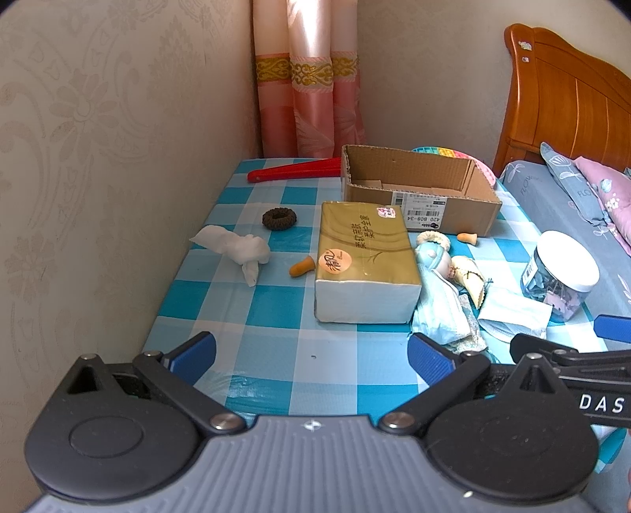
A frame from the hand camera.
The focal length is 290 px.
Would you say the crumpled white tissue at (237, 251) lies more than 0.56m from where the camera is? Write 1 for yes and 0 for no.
0
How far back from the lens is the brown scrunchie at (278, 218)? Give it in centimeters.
41.6cm from the camera.
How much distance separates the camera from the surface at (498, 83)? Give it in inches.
It's roughly 35.4in from the lens.
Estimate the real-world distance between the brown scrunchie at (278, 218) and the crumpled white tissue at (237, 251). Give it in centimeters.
11.3cm
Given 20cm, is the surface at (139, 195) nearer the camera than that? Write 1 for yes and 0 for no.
0
